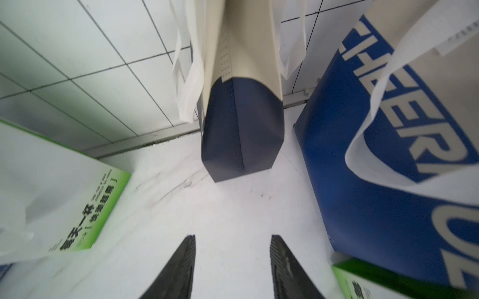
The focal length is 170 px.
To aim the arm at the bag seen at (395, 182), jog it 116mm right and 15mm up.
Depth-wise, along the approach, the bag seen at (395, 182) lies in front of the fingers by 36mm.
